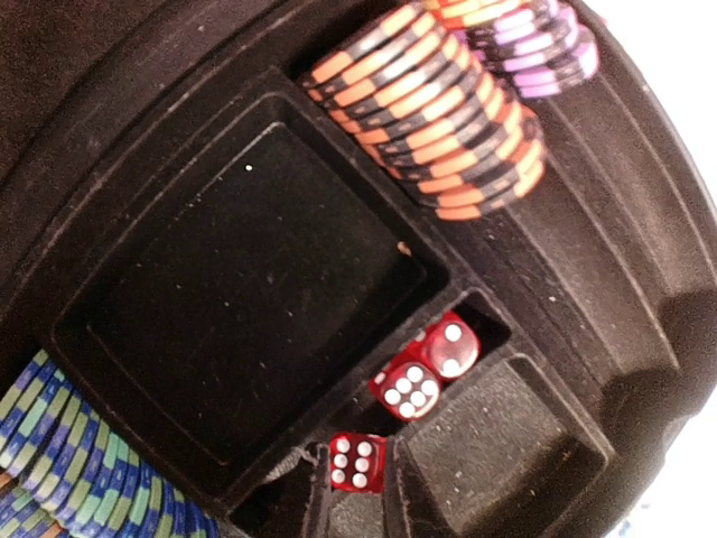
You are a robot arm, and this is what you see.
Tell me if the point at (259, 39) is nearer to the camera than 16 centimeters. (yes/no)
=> yes
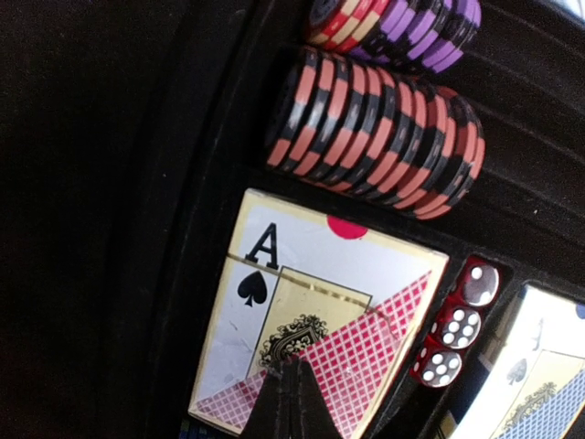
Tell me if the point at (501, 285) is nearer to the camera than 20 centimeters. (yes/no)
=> yes
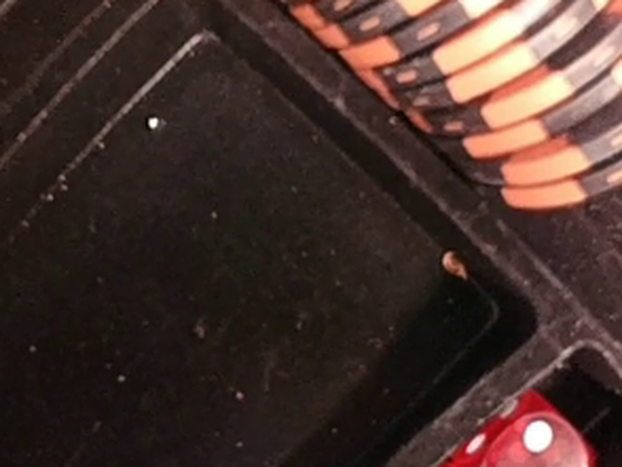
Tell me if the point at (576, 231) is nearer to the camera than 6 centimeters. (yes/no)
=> no
